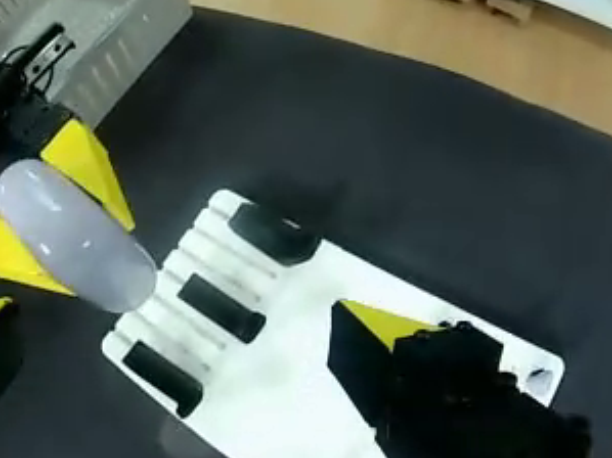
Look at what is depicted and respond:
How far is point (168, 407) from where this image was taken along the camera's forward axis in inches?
10.67

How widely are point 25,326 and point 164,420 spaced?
149mm

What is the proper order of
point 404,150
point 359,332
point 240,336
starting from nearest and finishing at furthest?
point 359,332
point 240,336
point 404,150

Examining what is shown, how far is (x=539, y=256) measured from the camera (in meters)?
0.289

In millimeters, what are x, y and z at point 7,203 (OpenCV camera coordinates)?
(-80, -5, 97)

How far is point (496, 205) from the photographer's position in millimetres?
308

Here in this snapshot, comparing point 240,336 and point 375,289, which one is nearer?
point 240,336

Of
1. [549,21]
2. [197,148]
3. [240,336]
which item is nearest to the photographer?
[240,336]

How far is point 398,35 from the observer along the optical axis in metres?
1.375

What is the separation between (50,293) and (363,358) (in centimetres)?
31.2

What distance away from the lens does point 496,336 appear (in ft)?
0.869

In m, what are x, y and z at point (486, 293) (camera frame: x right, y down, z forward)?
(0.129, 0.048, 0.285)

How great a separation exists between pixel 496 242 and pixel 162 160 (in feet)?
0.926

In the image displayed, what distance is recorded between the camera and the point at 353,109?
14.08 inches

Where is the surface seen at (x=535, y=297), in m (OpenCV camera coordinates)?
(0.167, 0.054, 0.278)

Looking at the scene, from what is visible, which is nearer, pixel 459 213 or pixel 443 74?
pixel 459 213

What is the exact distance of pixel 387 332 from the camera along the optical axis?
3.70 inches

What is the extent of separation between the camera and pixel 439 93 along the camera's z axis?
1.161 ft

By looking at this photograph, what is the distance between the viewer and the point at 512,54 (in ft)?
4.192

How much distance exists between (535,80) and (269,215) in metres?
1.305

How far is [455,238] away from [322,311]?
0.109 m

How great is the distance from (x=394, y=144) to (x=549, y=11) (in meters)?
1.526

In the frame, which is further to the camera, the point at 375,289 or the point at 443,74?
the point at 443,74
